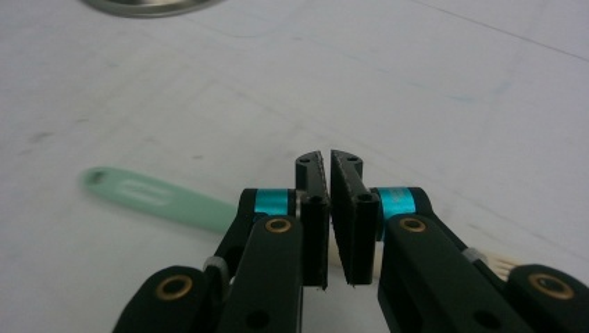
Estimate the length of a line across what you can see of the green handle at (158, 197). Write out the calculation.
Real size ≈ 1.5 cm
Opposite edges: (153, 214), (163, 181)
Size in the image = sqrt((163 - 153)^2 + (214 - 181)^2) = 34 px
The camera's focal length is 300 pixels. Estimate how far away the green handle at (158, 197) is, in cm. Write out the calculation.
Distance = focal length * real size / size in the image = 300 * 1.5 / 34 = 13.2 cm
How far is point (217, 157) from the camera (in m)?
0.141
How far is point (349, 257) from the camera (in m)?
0.081
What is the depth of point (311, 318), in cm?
10.7
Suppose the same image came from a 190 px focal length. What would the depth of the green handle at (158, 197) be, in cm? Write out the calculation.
Distance = focal length * real size / size in the image = 190 * 1.5 / 34 = 8.4 cm
